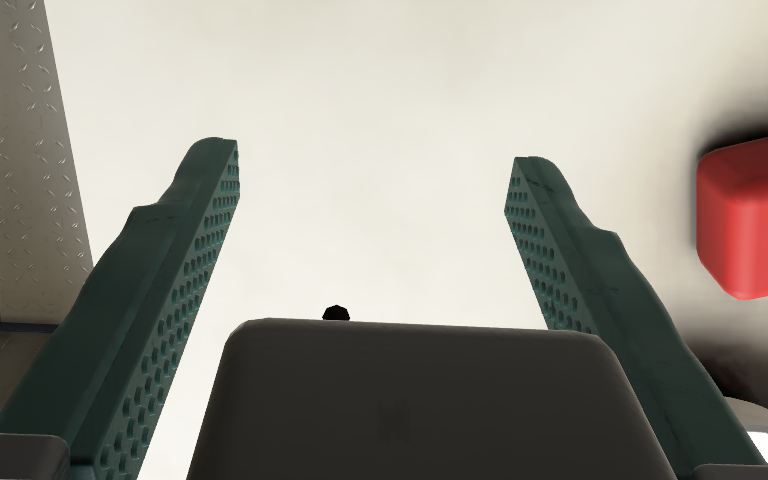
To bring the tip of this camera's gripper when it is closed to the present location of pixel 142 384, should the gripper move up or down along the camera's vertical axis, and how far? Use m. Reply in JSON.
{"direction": "down", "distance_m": 0.038}

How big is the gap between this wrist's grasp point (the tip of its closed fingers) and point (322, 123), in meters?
0.063

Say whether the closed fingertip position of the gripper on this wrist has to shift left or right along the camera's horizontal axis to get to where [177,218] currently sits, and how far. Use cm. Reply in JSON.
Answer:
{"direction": "left", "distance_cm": 3.8}

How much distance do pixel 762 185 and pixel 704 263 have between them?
46 millimetres

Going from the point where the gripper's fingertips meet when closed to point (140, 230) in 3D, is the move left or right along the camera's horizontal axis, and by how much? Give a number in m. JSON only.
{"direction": "left", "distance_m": 0.043}

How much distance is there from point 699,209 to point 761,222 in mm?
28

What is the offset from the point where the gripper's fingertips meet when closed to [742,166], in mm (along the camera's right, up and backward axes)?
(121, 8, -43)

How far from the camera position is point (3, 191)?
0.991 m

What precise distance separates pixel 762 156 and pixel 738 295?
0.049 meters

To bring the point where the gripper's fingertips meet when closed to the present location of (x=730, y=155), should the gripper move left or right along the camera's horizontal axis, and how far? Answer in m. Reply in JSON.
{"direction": "right", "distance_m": 0.121}

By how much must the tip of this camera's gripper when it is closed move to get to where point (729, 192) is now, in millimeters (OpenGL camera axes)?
(115, -1, -40)

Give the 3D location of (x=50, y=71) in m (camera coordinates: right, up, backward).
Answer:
(-0.468, 0.237, -0.898)

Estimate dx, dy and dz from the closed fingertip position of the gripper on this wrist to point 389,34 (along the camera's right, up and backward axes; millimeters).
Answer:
(4, 50, -40)

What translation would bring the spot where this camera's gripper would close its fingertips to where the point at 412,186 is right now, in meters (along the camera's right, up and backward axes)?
(0.013, 0.003, -0.068)

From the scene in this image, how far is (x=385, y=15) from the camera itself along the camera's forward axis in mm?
205

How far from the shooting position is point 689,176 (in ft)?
0.776

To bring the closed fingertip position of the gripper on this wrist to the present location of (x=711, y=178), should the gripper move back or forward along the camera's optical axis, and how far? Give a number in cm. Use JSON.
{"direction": "forward", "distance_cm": 5.1}

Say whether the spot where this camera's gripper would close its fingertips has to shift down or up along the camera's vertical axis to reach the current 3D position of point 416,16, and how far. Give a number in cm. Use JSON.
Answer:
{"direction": "up", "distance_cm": 5.5}

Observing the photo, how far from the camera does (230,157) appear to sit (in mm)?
153

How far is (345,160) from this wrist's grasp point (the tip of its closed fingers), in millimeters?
65
